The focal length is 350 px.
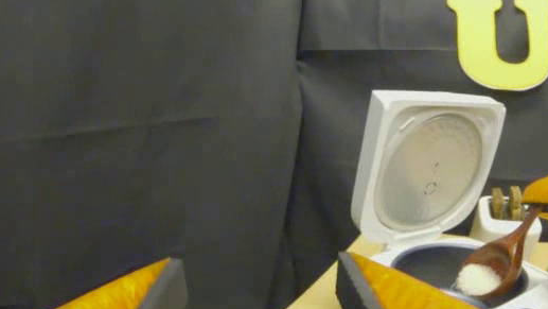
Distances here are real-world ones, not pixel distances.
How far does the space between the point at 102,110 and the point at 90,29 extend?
0.196m

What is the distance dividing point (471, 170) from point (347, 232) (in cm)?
70.0

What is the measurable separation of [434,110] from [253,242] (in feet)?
2.671

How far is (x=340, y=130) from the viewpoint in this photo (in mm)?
1114

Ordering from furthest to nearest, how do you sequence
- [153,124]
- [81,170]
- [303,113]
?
1. [303,113]
2. [153,124]
3. [81,170]

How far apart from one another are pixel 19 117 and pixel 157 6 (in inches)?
16.65

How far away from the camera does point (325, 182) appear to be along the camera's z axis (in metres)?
1.168

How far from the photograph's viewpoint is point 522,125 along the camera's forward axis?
801 millimetres

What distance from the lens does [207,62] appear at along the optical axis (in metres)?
0.841

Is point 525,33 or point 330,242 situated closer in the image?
point 525,33

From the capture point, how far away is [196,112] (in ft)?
2.744

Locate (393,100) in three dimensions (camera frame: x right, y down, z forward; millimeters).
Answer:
(159, -77, 421)

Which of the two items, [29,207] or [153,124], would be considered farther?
[153,124]

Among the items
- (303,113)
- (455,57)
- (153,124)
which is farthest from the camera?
(303,113)

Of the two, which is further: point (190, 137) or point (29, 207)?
point (190, 137)

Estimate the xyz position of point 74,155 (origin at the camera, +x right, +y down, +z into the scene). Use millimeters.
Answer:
(-398, 14, 598)

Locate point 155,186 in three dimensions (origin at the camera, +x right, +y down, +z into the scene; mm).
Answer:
(-280, 92, 771)

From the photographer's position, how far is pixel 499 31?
798 mm

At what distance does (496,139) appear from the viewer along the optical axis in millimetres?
499

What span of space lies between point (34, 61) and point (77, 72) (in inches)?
3.87

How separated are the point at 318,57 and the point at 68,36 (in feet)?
2.719

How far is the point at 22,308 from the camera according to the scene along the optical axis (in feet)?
1.690

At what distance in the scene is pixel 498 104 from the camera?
0.463m
